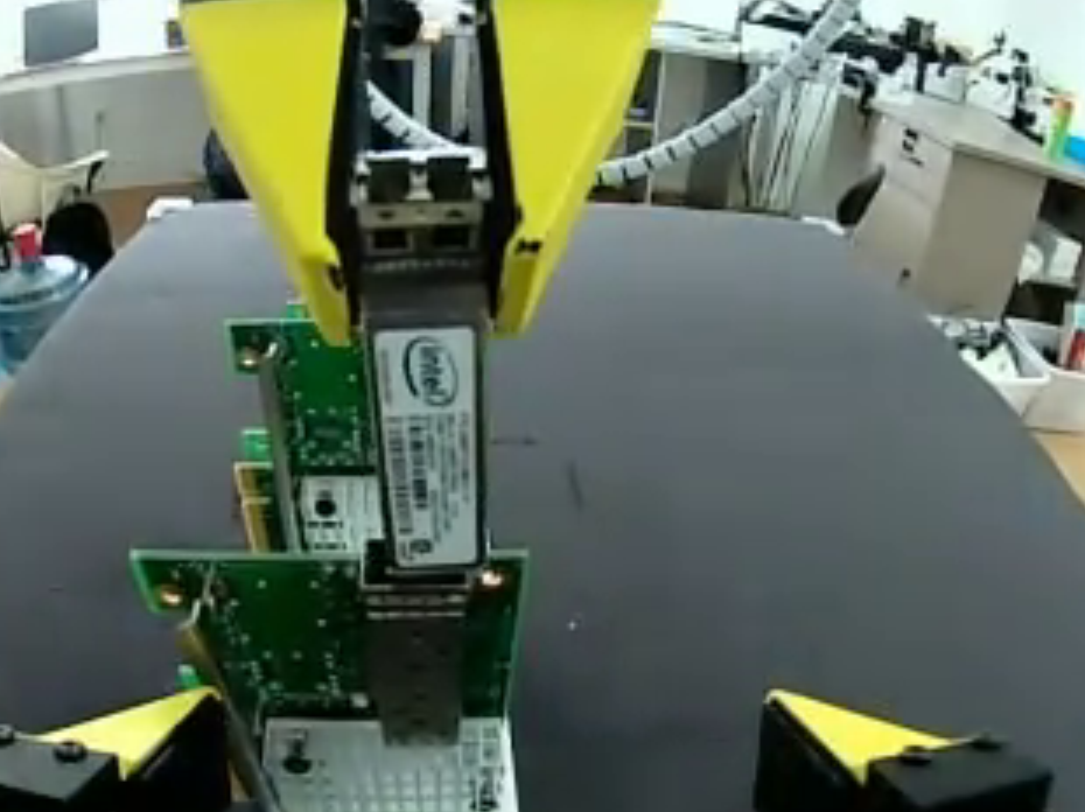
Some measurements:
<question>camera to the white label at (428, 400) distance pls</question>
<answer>99 mm, roughly.</answer>
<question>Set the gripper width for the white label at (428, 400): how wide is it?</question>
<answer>Something like 13 mm.</answer>
